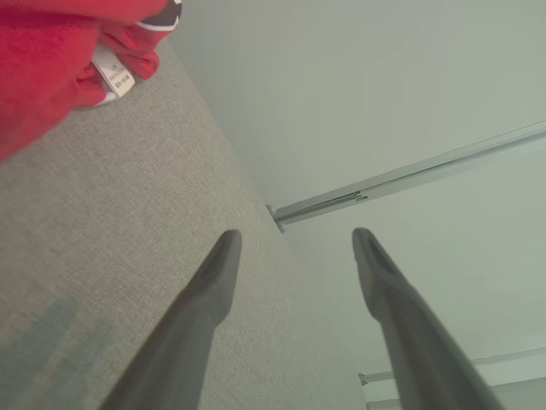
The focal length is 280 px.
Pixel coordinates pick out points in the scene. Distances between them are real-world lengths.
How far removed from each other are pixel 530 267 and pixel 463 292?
218 mm

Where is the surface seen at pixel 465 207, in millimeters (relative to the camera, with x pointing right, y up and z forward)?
(532, -8, 726)

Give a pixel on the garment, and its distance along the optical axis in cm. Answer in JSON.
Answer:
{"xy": [5, 74], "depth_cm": 7.8}

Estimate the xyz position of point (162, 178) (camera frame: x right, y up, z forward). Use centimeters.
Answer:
(-8.3, 2.0, 22.0)

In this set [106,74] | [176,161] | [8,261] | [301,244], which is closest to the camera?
[8,261]

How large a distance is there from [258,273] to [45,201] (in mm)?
199

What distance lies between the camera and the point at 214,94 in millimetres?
652

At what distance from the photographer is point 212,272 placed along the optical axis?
85 mm

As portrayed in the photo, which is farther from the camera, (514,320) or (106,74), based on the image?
(514,320)

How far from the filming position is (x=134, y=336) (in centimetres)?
16.1

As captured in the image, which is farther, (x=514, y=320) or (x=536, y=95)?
(x=514, y=320)

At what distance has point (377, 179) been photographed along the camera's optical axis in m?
0.720

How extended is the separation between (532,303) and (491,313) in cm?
13.6

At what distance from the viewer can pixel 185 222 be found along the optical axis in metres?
0.227

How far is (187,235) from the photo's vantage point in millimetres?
223

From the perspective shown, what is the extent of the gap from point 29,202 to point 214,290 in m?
0.114

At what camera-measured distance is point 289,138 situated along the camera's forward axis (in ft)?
2.268

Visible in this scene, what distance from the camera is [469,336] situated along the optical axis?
103.4 cm
